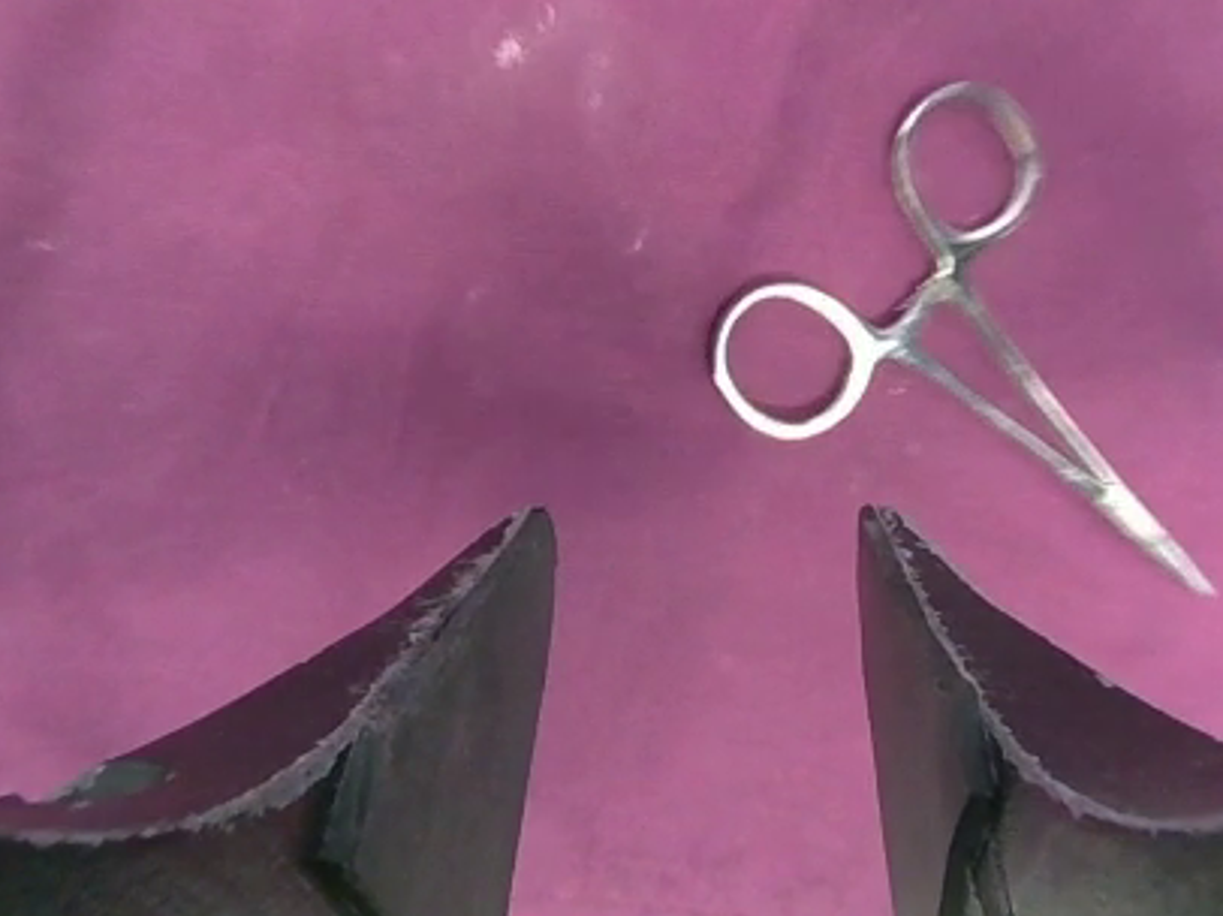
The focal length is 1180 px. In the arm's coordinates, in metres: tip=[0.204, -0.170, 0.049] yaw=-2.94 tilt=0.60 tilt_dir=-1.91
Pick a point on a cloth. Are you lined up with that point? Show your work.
Cloth: at (314, 82)
Spot straight below the gripper: (632, 406)
Gap right in the picture ≈ -0.041 m
Gap up in the picture ≈ 0.051 m
Picture right, in the arm's axes = (cos(yaw), sin(yaw)) = (cos(-2.94), sin(-2.94)) = (-0.980, -0.200)
Picture up, in the arm's axes = (-sin(yaw), cos(yaw)) = (0.200, -0.980)
Move = gap right × picture right + gap up × picture up = -0.041 × (-0.980, -0.200) + 0.051 × (0.200, -0.980) = (0.050, -0.042) m
Goal = tip + move = (0.204, -0.170) + (0.050, -0.042) = (0.254, -0.212) m
Length of the move = √(0.050² + (-0.042)²) = 0.065 m
Lined up (within 0.02 m)? 0.065 ≥ 0.02, so no
